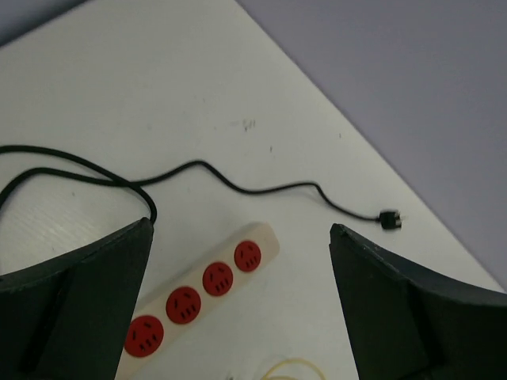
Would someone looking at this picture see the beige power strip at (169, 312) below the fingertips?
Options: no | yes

yes

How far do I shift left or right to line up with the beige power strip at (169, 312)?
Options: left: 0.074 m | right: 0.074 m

left: 0.074 m

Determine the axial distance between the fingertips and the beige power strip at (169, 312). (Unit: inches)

0.7 in

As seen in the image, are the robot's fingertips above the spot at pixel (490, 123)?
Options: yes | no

no

